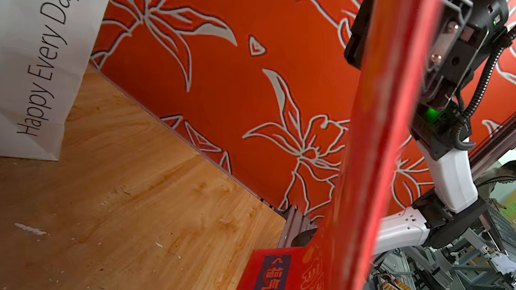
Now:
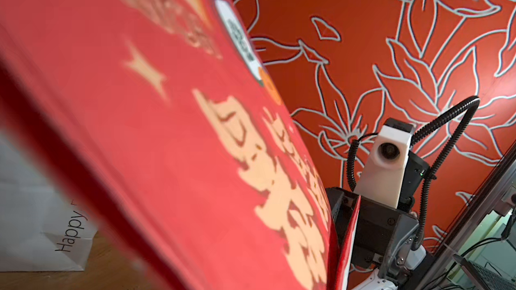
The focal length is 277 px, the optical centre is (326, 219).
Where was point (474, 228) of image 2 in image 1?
[491, 163]
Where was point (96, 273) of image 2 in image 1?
[74, 166]
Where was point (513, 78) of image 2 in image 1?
out of view
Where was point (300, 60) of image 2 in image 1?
out of view
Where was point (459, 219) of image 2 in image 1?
[478, 151]
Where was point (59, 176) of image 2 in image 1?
moved
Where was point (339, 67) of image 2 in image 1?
out of view
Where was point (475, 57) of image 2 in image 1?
out of view
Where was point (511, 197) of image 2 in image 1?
out of view
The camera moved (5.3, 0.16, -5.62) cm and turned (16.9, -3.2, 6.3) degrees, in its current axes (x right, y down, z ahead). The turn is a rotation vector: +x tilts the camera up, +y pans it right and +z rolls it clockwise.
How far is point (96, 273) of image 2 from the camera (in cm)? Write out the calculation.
Match in image 1: (74, 166)
Lens distortion: small
Without the rotation = (74, 166) rotated by (-16.9, 3.2, -6.3) degrees = (101, 275)
Parallax in x = 101 − 96 = 5 px, too small to triangulate
Depth by eye ≈ 49.4 cm
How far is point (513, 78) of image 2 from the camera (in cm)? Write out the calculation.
Match in image 1: out of view, so can't triangulate
Depth by eye ≈ 69.0 cm
